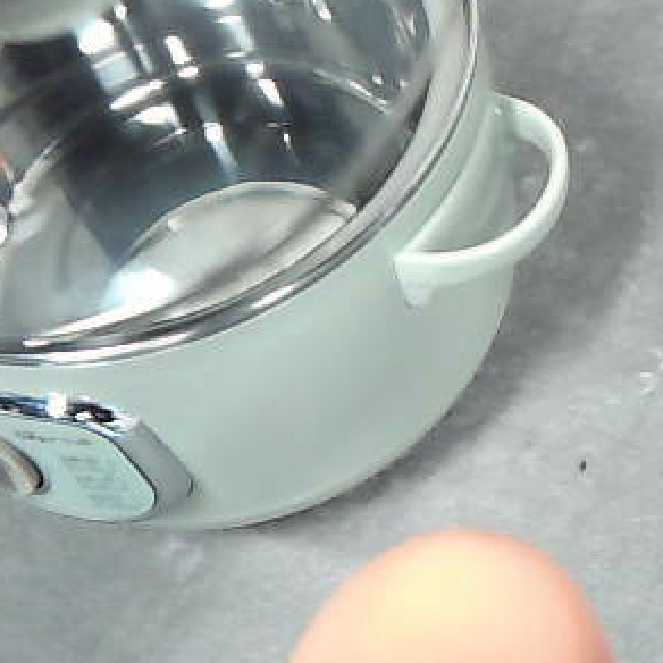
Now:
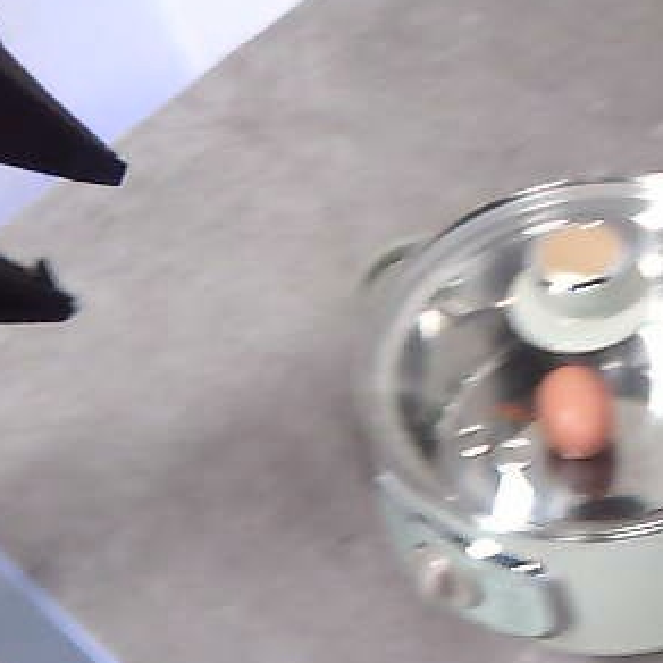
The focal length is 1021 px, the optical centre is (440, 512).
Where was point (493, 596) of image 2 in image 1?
[61, 467]
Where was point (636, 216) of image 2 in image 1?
out of view
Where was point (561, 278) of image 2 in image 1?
out of view
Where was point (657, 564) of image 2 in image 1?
[278, 365]
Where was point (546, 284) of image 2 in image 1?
out of view
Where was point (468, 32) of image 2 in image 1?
out of view
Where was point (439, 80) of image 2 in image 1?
out of view
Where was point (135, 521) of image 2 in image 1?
out of view
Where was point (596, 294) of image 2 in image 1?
out of view
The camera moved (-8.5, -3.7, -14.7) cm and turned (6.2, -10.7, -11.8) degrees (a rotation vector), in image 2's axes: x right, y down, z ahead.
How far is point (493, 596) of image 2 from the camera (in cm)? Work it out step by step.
Match in image 1: (61, 467)
Lens distortion: small
Corrected for the turn = (61, 467) rotated by (-6.2, 10.7, 11.8) degrees = (271, 523)
Shift in x = 271 - 493 = -222 px
Pixels from centre = 271 - 440 = -169 px
Depth = (focal length * move right - pixels from centre * move ahead) / shift = (1021 * (-8.5) - (-169) * (-14.7)) / (-222) = (-8678.5 - 2484.3) / (-222) = -11162.8 / (-222) = 50.3 cm
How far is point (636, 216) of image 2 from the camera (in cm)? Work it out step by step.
Match in image 1: out of view, so can't triangulate
Estimated depth ~ 53.9 cm
